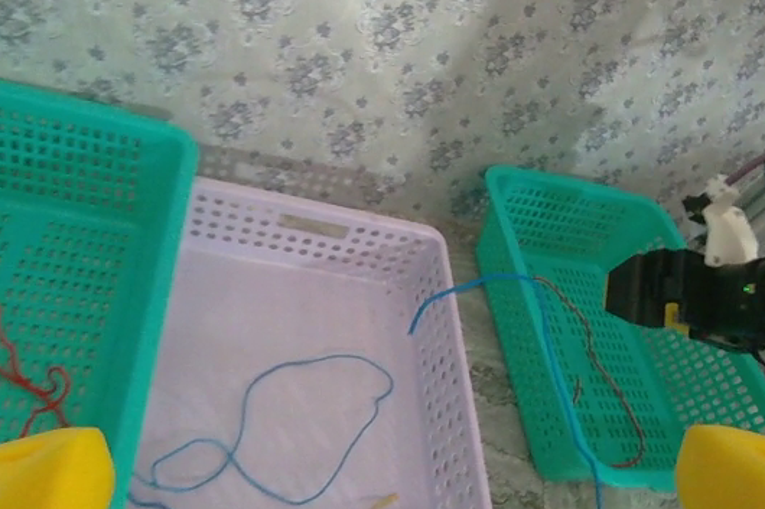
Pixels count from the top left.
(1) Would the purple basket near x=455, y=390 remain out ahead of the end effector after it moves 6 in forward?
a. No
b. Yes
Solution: b. Yes
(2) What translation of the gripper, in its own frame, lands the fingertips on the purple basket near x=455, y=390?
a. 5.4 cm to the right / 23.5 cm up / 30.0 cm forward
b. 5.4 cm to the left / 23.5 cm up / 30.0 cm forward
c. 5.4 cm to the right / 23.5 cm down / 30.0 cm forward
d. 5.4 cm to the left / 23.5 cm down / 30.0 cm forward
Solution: c. 5.4 cm to the right / 23.5 cm down / 30.0 cm forward
